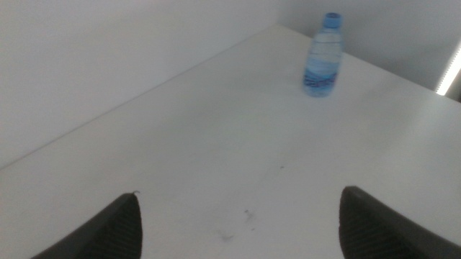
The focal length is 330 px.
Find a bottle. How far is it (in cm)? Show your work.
Pixel: (324, 57)
Edges: (309, 51), (340, 58)
Apparent size = sqrt((340 - 309)^2 + (58 - 51)^2) = 32 px
Actual size: about 5.9 cm
Depth = focal length * actual size / apparent size = 330 * 5.9 / 32 = 60.8 cm
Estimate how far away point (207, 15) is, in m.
0.72
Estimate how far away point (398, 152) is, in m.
0.56
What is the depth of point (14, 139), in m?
0.57
